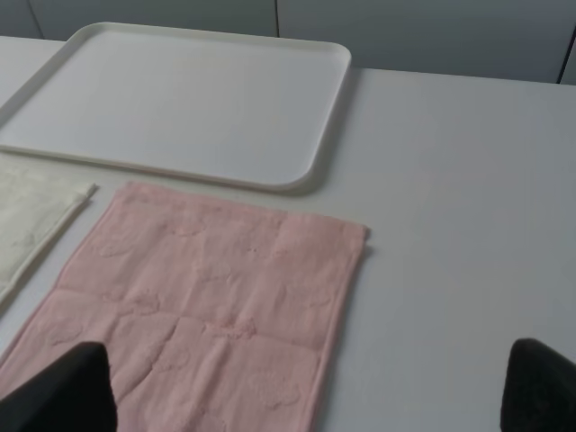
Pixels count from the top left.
What distance separates the pink towel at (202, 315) from the camera? Reply in plain English.
Maybe 42.3 centimeters.
Left of the end effector or right of it, where's the pink towel? Reply in plain English.
Left.
